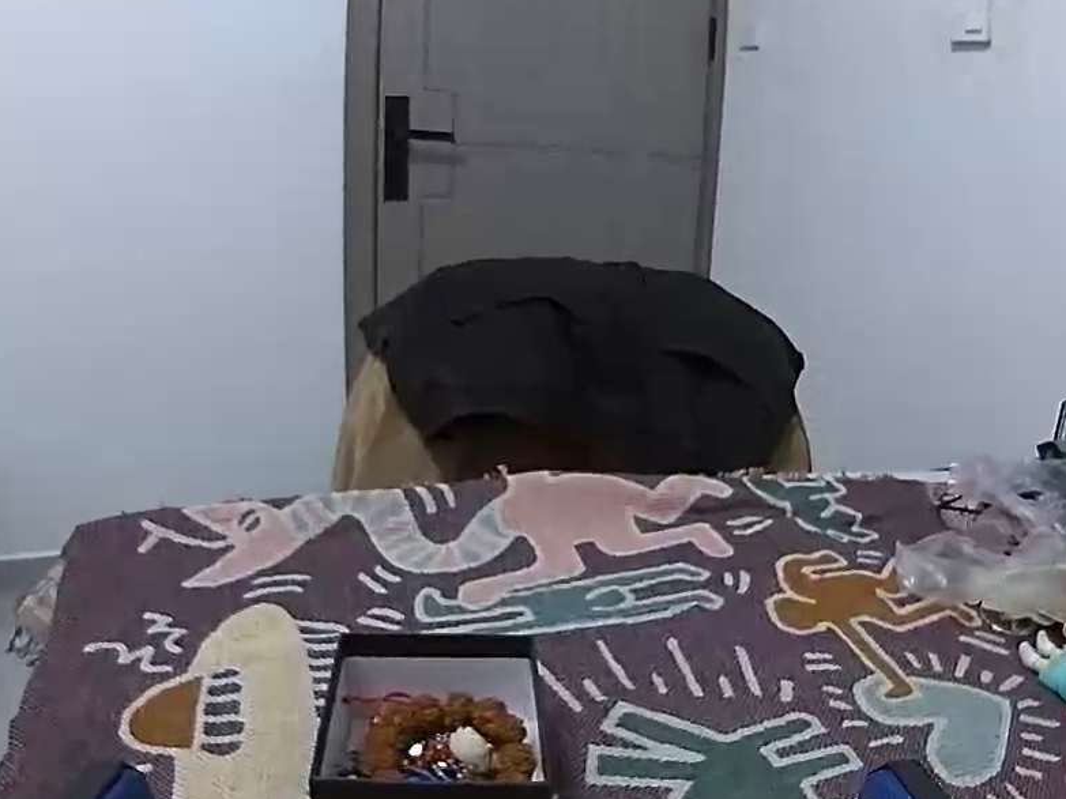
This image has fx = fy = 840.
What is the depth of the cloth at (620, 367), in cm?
94.9
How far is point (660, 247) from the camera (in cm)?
196.5
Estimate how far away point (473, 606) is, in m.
0.582
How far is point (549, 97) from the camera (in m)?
1.730
